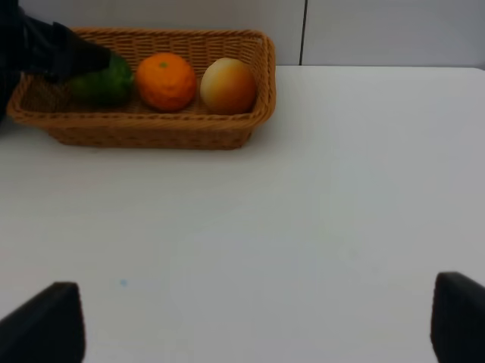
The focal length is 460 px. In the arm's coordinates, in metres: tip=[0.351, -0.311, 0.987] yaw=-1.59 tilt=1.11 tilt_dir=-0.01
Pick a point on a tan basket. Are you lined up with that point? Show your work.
Tan basket: at (152, 128)
Spot straight below the gripper: below the image
Offset right in the image ≈ -0.105 m
Offset up in the image ≈ 0.320 m
Image right, in the arm's axes = (cos(yaw), sin(yaw)) = (cos(-1.59), sin(-1.59)) = (-0.019, -1.000)
Image up, in the arm's axes = (-sin(yaw), cos(yaw)) = (1.000, -0.019)
Move = offset right × image right + offset up × image up = -0.105 × (-0.019, -1.000) + 0.320 × (1.000, -0.019) = (0.322, 0.099) m
Target = tip + move = (0.351, -0.311) + (0.322, 0.099) = (0.673, -0.212) m
Distance to move = √(0.322² + 0.099²) = 0.337 m
Lined up (within 0.02 m)? 0.337 ≥ 0.02, so no
